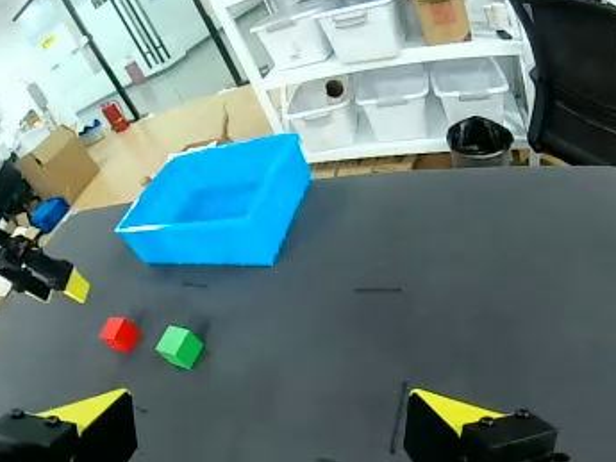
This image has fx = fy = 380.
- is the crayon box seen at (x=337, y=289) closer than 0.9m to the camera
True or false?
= Not in view
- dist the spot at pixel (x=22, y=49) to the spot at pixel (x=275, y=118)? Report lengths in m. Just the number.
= 4.39
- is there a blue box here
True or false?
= True
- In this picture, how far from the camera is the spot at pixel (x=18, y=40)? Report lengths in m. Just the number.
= 3.36
